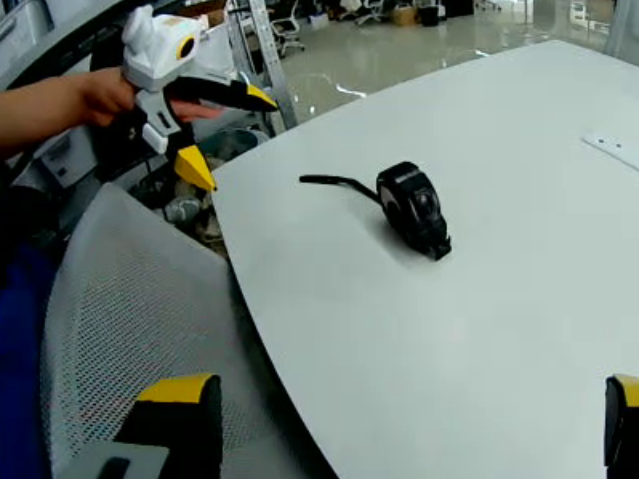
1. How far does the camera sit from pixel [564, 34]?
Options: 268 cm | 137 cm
268 cm
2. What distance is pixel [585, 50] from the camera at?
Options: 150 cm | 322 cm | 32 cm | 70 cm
70 cm
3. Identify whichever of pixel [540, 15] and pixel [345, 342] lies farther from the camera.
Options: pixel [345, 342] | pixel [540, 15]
pixel [540, 15]
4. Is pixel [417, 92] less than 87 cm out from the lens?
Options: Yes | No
Yes
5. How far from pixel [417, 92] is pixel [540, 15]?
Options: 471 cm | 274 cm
471 cm
